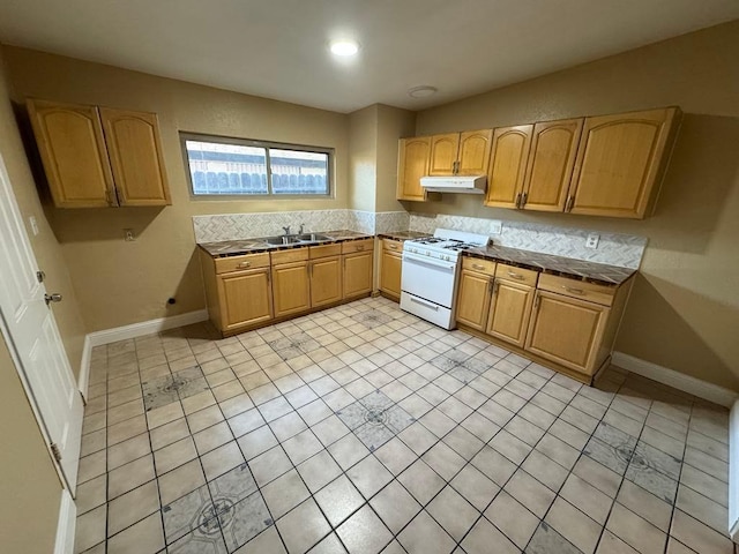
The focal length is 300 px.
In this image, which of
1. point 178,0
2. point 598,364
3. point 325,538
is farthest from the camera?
point 598,364

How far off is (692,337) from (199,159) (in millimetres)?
4700

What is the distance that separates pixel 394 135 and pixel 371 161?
443mm

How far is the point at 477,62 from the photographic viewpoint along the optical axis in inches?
95.8

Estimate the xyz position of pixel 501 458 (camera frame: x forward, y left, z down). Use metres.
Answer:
(1.75, -0.78, 1.07)

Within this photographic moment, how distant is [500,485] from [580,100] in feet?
9.83

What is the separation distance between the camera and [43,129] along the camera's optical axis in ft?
6.90

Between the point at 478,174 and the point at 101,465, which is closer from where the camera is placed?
the point at 101,465

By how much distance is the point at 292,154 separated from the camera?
12.4ft

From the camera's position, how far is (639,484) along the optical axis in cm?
161

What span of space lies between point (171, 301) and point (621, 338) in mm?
4379

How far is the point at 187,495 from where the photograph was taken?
59.2 inches

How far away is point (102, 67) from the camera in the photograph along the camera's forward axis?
96.7 inches

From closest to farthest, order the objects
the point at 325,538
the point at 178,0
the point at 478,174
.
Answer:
the point at 325,538, the point at 178,0, the point at 478,174

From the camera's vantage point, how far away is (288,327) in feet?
10.9

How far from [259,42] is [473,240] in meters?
2.72

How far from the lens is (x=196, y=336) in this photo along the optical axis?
305cm

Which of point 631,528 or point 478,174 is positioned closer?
point 631,528

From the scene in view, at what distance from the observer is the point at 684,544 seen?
134cm

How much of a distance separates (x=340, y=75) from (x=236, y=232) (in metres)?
1.97

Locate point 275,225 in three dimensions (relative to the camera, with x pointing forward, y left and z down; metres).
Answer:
(3.68, 1.17, -0.64)

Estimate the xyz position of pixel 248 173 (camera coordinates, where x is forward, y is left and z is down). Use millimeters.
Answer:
(3486, 1416, -1212)

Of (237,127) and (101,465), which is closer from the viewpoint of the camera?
(101,465)
